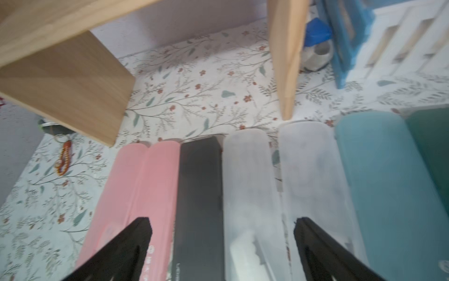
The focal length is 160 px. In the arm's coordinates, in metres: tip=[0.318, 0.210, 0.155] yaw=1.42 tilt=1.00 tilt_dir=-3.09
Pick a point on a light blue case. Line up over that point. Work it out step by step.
Light blue case: pixel (379, 175)
Where the gripper would land: (254, 230)
Offset right in the picture ~ 0.160 m
Offset up in the picture ~ 0.057 m
Picture right, in the arm's axes = (cos(yaw), sin(yaw)) = (cos(1.42), sin(1.42)) = (0.150, 0.989)
Picture up, in the arm's axes = (-sin(yaw), cos(yaw)) = (-0.989, 0.150)
Move = offset right * picture right + offset up * picture up = 0.160 * (0.150, 0.989) + 0.057 * (-0.989, 0.150) = (-0.032, 0.167) m
Goal = tip + move = (0.318, 0.210) + (-0.032, 0.167) = (0.286, 0.377) m
Length of the move = sqrt((-0.032)**2 + 0.167**2) = 0.170 m
Lined up already (within 0.02 m)? 0.170 >= 0.02, so no
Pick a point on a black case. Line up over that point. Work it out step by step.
Black case: pixel (200, 195)
Where the gripper would land: (254, 230)
Offset right in the picture ~ -0.075 m
Offset up in the picture ~ 0.042 m
Picture right, in the arm's axes = (cos(yaw), sin(yaw)) = (cos(1.42), sin(1.42)) = (0.150, 0.989)
Picture up, in the arm's axes = (-sin(yaw), cos(yaw)) = (-0.989, 0.150)
Move = offset right * picture right + offset up * picture up = -0.075 * (0.150, 0.989) + 0.042 * (-0.989, 0.150) = (-0.053, -0.068) m
Goal = tip + move = (0.318, 0.210) + (-0.053, -0.068) = (0.265, 0.142) m
Length of the move = sqrt((-0.053)**2 + (-0.068)**2) = 0.086 m
Lined up already (within 0.02 m)? 0.086 >= 0.02, so no
